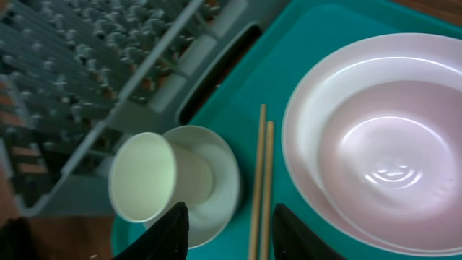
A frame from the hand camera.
[INFO] the thin wooden chopstick located at 260,144 forward separation from the jaw tips along the tool axis: 153 millimeters
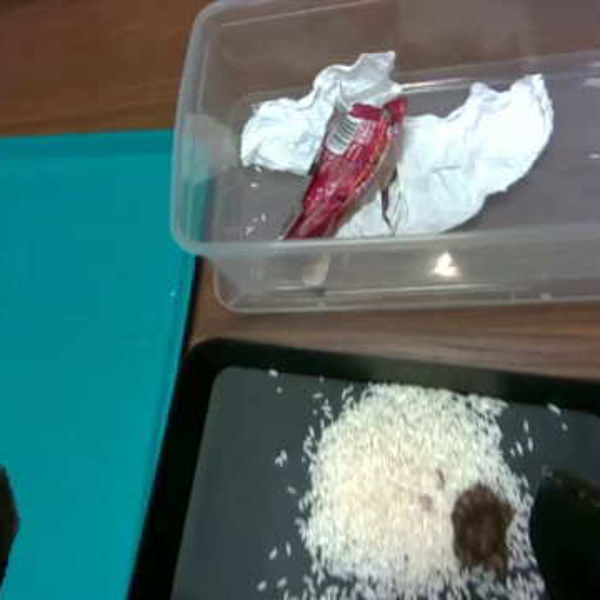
[INFO] the teal tray located at 5,364 forward separation from the jaw tips along the tool axis: 288 millimeters
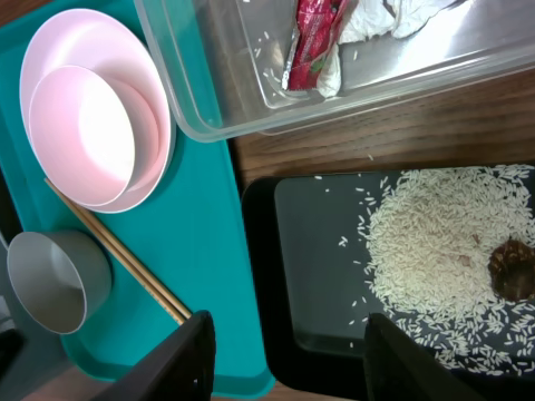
[INFO] the black tray located at 309,284 forward separation from the jaw tips along the tool axis: 188 millimeters
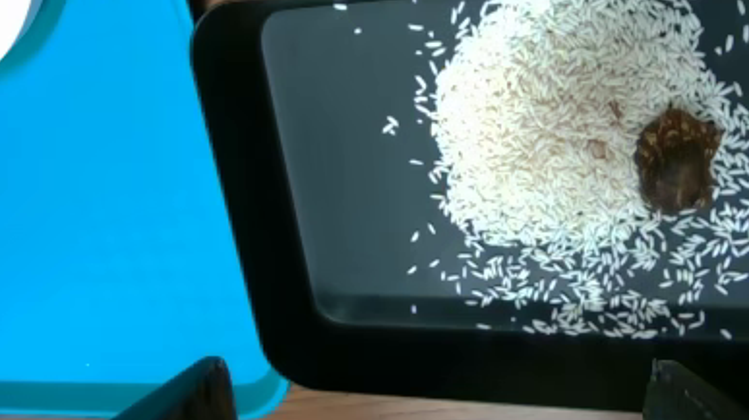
[INFO] the black tray located at 306,80 forward separation from the jaw tips along the tool axis: 204 millimeters
